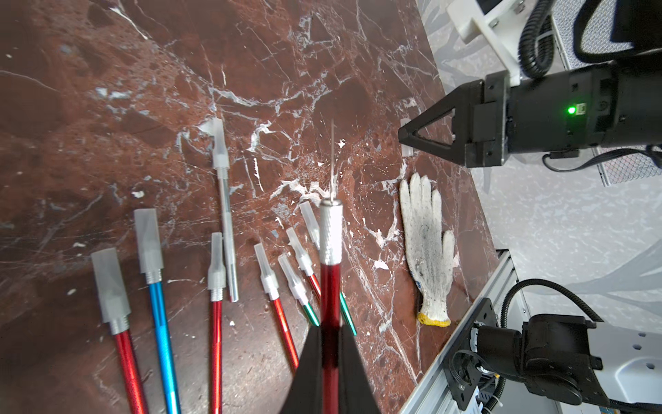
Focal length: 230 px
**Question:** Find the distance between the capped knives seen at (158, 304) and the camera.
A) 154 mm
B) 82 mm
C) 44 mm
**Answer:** A) 154 mm

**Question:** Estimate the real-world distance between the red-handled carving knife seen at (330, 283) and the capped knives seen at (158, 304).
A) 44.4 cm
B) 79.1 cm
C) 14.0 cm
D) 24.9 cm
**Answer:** C) 14.0 cm

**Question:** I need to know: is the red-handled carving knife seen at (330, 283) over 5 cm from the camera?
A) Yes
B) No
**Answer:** A) Yes

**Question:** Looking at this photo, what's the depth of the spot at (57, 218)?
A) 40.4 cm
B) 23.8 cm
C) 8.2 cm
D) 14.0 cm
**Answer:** D) 14.0 cm

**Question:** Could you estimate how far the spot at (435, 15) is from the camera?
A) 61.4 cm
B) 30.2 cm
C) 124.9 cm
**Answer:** A) 61.4 cm

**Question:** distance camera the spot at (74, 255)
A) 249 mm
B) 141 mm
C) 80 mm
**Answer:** B) 141 mm

